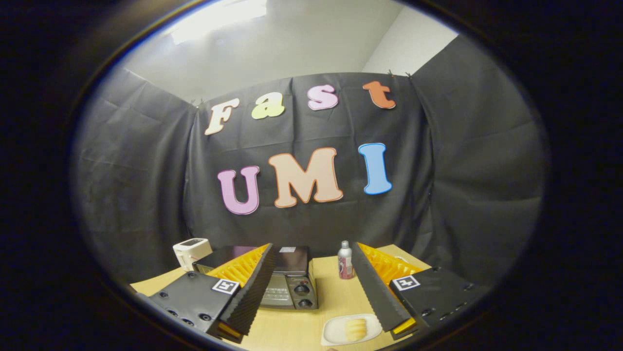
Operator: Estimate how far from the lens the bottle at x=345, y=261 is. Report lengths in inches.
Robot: 20.0 in from the camera.
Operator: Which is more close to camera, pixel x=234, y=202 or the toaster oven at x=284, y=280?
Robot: That would be the toaster oven at x=284, y=280.
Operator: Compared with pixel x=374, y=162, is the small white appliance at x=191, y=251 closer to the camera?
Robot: yes
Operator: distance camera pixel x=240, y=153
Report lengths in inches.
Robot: Close to 34.9 in.
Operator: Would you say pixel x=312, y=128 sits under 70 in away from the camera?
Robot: yes
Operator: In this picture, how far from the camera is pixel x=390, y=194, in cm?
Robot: It's 79.9 cm away.
